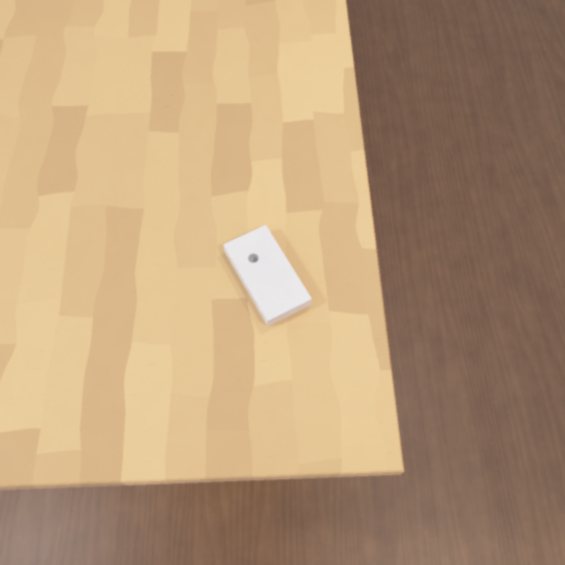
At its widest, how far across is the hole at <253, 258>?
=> ~1.6 centimeters.
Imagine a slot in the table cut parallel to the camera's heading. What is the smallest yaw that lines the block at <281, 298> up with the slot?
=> ~28°.
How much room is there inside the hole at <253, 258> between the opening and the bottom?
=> ~1.5 centimeters.
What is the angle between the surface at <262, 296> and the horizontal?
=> ~0°.
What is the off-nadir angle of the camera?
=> ~26°.
